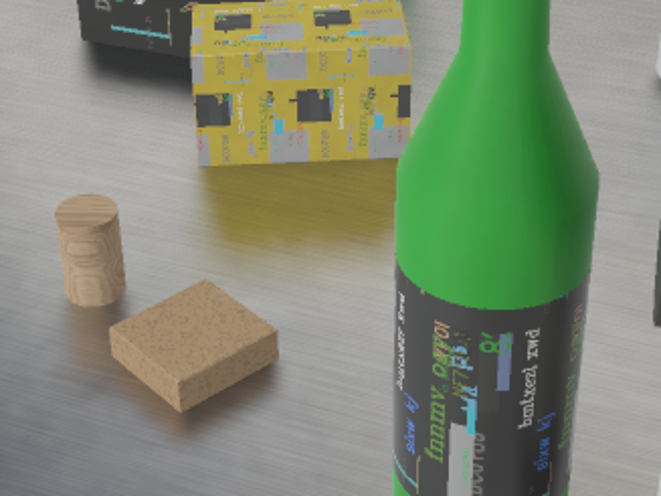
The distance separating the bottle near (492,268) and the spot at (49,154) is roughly 46.7 cm.
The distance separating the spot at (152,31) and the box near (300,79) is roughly 19.2 cm.
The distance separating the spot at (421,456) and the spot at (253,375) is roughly 16.6 cm.
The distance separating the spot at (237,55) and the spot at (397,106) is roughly 10.4 cm.
